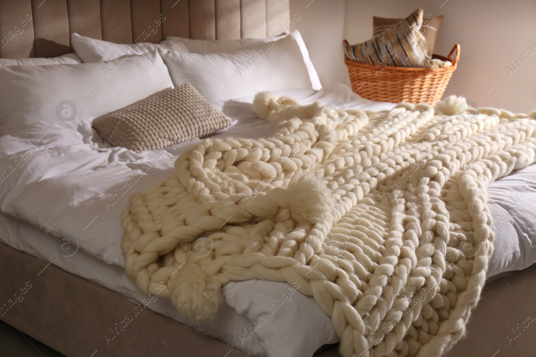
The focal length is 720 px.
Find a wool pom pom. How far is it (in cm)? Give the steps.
Location: (195, 293)
Endpoints: (177, 270), (213, 317)
Size in pixels = √((213 - 177)² + (317 - 270)²) = 59 px
Actual size ≈ 14.9 cm
Depth = focal length · actual size / size in pixels = 720 · 14.9 / 59 = 181.8 cm
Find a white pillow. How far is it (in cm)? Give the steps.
Location: (240, 70)
Endpoints: (169, 73), (307, 68)
Size in pixels = √((307 - 169)² + (73 - 68)²) = 138 px
Actual size ≈ 59.4 cm
Depth = focal length · actual size / size in pixels = 720 · 59.4 / 138 = 309.9 cm
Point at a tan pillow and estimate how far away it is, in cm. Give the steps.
Location: (161, 120)
Endpoints: (97, 131), (230, 119)
Size in pixels = √((230 - 97)² + (131 - 119)²) = 134 px
Actual size ≈ 47.6 cm
Depth = focal length · actual size / size in pixels = 720 · 47.6 / 134 = 255.8 cm
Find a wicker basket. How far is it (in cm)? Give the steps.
Location: (401, 81)
Endpoints: (352, 83), (450, 78)
Size in pixels = √((450 - 352)² + (83 - 78)²) = 98 px
Actual size ≈ 49.3 cm
Depth = focal length · actual size / size in pixels = 720 · 49.3 / 98 = 362.2 cm
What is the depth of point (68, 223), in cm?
204.1
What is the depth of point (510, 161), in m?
2.227
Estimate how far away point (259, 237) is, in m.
1.876
